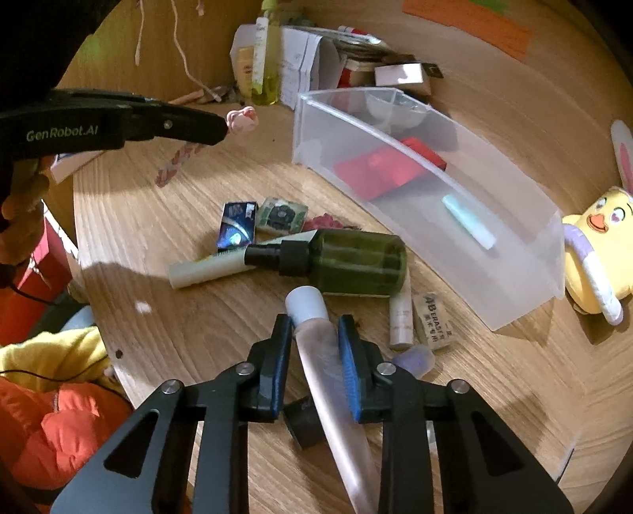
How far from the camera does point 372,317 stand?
0.154 metres

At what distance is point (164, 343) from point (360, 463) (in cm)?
12.6

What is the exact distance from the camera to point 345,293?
14.0cm

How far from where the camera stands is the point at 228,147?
25.2 centimetres

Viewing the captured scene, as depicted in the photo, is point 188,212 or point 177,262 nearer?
point 177,262

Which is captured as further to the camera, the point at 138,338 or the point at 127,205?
the point at 127,205

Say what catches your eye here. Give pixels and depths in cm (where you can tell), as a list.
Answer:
- blue box [235,229]: 17.3 cm
- dark green spray bottle [356,260]: 13.1 cm
- long white tube [209,265]: 14.6 cm
- eraser [433,320]: 14.4 cm
- cord [178,164]
- white cap [307,306]: 12.0 cm

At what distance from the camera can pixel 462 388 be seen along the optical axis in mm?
62

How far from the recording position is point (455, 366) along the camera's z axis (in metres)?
0.137

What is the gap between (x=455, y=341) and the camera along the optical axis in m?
0.148

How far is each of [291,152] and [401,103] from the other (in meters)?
0.162

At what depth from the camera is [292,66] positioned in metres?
0.276

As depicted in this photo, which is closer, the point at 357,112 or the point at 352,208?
the point at 352,208

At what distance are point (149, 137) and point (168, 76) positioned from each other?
370mm

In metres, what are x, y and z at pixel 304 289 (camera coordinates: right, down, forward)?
(-0.004, 0.014, 0.128)

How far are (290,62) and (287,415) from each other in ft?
1.342

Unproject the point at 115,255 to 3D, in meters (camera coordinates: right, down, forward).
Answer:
(-0.163, -0.006, 0.154)

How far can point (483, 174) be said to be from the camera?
22.0 centimetres
